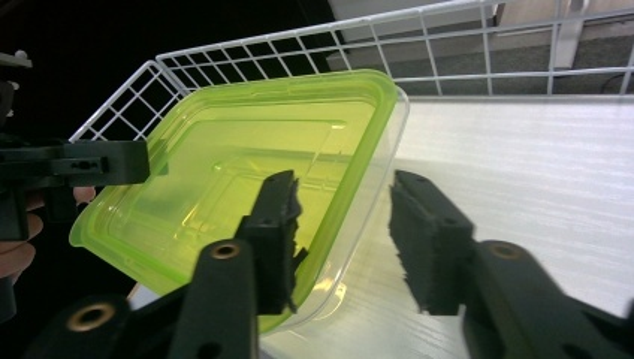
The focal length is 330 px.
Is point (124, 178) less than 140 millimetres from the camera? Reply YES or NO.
NO
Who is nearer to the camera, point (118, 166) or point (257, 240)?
point (257, 240)
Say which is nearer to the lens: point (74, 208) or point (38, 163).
point (38, 163)
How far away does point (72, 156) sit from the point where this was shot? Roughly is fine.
192 millimetres
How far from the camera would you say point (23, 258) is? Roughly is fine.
217 millimetres
